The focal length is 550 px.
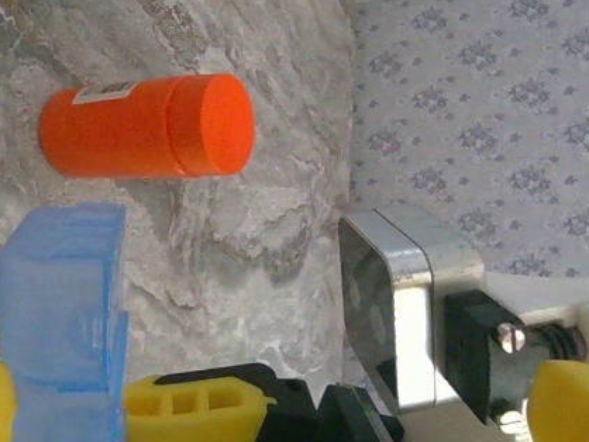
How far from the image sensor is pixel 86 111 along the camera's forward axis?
0.919ft

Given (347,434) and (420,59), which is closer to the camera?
(347,434)

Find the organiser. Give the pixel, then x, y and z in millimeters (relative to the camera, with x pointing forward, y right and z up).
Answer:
(61, 310), at (101, -43, -17)

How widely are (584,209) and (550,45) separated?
0.216 m

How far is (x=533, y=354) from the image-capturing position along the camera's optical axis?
0.378 ft

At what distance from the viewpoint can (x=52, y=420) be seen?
107 mm

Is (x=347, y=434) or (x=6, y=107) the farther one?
(x=6, y=107)

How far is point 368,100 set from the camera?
0.818m

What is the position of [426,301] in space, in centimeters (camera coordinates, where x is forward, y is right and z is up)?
(12.6, 2.9, -1.8)

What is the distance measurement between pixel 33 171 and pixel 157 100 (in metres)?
0.088

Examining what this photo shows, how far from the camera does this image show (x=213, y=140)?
258 mm

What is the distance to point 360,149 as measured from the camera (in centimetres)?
82.1

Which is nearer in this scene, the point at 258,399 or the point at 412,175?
the point at 258,399

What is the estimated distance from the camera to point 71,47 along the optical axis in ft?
1.025

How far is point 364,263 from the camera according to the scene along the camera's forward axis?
5.56 inches

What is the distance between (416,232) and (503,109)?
2.208 ft

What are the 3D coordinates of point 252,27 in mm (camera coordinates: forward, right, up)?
(509, -39, 183)

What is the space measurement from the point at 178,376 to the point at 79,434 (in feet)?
0.227

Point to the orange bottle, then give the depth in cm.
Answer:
(123,125), 26.8 cm
